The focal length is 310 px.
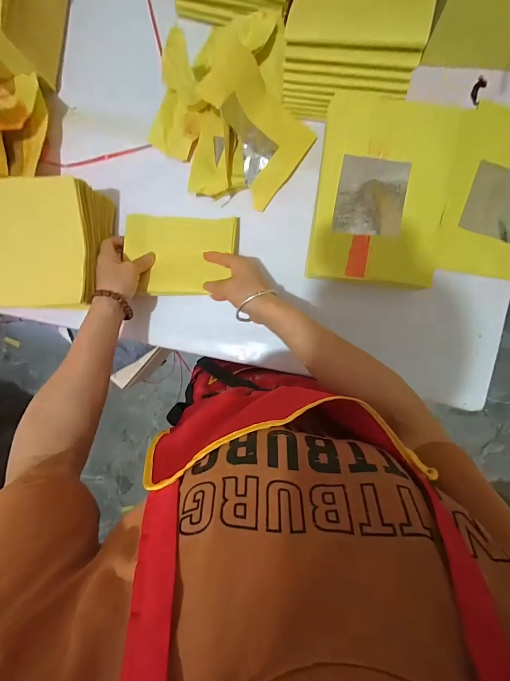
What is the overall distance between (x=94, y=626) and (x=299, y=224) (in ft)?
1.580

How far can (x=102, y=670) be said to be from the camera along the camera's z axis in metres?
0.137

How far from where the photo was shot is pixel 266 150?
441mm

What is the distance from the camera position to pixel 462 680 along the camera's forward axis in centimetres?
12.9

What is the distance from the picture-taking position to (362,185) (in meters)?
0.418

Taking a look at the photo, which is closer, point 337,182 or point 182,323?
point 337,182

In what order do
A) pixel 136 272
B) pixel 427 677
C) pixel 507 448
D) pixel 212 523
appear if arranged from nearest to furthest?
pixel 427 677, pixel 212 523, pixel 136 272, pixel 507 448

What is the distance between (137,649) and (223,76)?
0.546 m

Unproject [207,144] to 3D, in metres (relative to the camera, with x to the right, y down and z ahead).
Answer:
(-0.069, -0.284, 0.455)

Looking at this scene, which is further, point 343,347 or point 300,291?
point 300,291

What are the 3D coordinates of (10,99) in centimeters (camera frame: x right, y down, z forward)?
(-38.7, -38.1, 49.5)

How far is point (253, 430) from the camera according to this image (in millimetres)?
231

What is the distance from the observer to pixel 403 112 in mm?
415

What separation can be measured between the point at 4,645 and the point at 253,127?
53.2 cm

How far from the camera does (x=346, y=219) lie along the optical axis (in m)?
0.419

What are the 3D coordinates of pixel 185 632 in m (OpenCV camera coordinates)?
(-0.031, 0.129, 0.138)

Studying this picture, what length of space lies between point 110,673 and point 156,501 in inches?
3.13

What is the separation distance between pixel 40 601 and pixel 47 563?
0.103 ft

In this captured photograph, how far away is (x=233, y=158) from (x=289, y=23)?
6.28 inches

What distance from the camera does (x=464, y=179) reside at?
444 millimetres

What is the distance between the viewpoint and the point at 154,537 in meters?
0.181

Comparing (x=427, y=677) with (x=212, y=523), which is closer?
(x=427, y=677)

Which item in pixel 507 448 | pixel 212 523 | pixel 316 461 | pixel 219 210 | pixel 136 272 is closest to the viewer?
pixel 212 523
